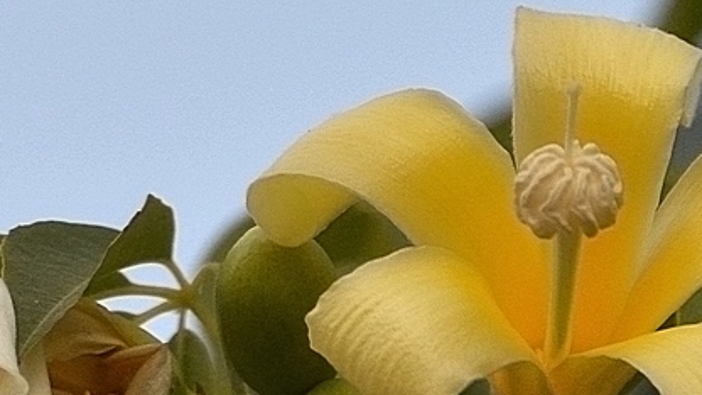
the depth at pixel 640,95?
55.6 cm
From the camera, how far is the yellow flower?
53.5 cm
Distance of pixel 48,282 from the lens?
53.5 cm
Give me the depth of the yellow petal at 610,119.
55.9 cm
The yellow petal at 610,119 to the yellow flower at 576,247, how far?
3.5 cm
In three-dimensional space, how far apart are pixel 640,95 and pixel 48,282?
11.0 cm
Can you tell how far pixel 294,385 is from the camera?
56.6 cm
